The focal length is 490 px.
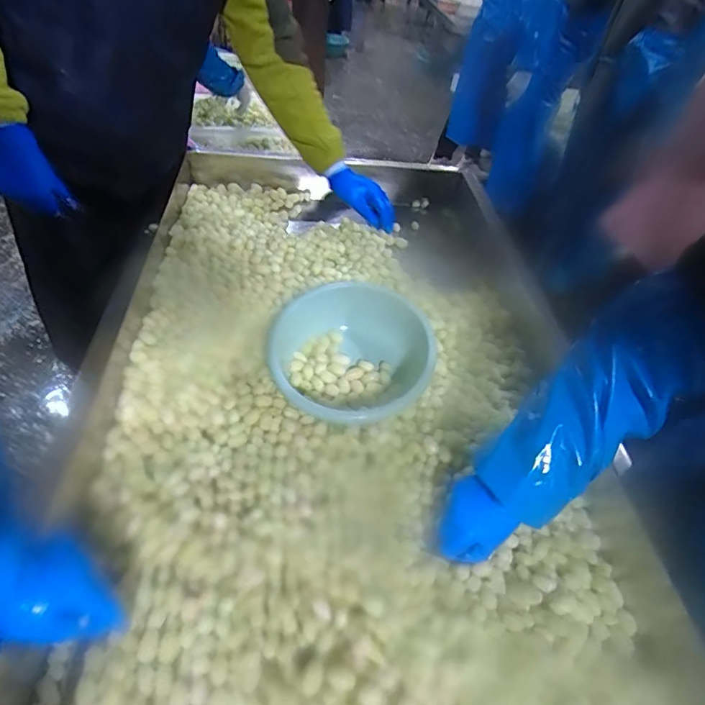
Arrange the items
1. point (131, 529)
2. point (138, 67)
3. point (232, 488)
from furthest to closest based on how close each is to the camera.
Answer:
point (138, 67), point (232, 488), point (131, 529)

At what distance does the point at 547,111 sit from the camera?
2084 mm

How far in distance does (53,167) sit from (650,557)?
41.50 inches

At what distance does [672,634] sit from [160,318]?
83.7cm

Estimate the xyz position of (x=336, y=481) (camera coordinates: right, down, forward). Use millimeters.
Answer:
(-23, 184, 692)

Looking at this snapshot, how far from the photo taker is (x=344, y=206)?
112.2 cm

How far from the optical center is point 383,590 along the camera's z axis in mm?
573

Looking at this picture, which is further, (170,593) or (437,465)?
(437,465)

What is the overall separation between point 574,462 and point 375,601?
0.27 m

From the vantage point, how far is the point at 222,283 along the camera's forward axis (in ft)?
2.85

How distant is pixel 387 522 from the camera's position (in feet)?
2.11

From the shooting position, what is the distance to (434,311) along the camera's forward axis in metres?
0.88

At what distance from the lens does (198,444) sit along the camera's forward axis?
68.9 cm

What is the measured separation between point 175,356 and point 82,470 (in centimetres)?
20.0

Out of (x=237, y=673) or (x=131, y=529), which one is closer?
(x=237, y=673)

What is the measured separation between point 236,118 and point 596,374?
196.8 cm

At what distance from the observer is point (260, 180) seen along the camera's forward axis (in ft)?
3.86

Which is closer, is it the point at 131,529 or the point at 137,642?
the point at 137,642

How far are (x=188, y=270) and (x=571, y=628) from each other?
2.631ft

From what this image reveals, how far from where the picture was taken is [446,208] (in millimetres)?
1188

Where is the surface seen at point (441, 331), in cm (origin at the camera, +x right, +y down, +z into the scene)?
(15.7, -3.8, 86.1)

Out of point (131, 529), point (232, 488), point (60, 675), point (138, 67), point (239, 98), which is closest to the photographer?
point (60, 675)

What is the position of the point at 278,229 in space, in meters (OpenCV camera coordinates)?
(-0.163, -0.269, 1.066)
